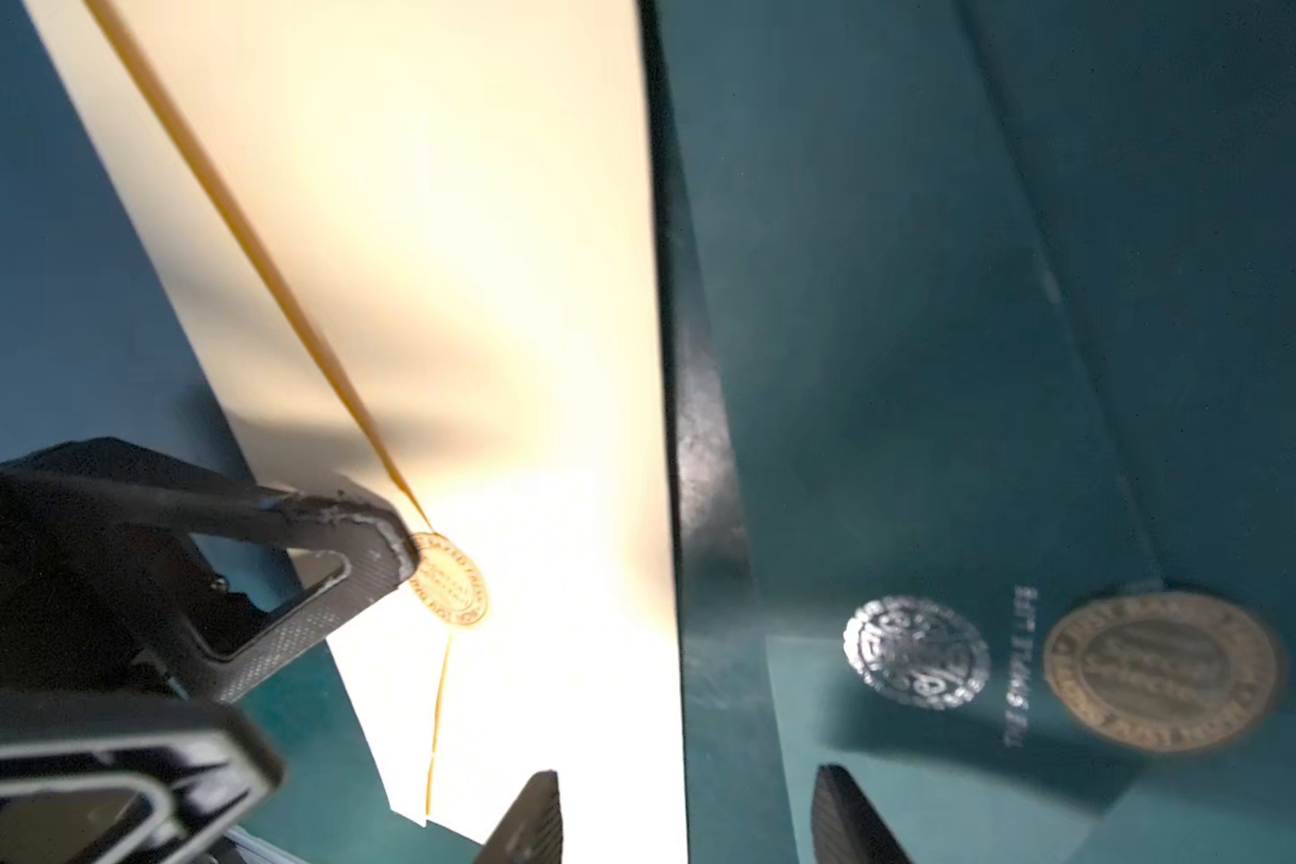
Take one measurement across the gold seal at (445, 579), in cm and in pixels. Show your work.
Actual size ≈ 2.0 cm
Edges: (420, 554), (485, 619)
Size in the image = √((485 - 420)² + (619 - 554)²) = 92 px
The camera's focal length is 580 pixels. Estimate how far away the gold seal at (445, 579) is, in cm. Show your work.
Distance = focal length × actual size / size in the image = 580 × 2.0 / 92 = 12.6 cm
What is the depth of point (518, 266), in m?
0.086
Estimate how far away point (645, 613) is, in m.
0.110
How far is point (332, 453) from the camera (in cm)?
12.5
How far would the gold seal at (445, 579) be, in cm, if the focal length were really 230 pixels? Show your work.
Distance = focal length × actual size / size in the image = 230 × 2.0 / 92 = 5.0 cm
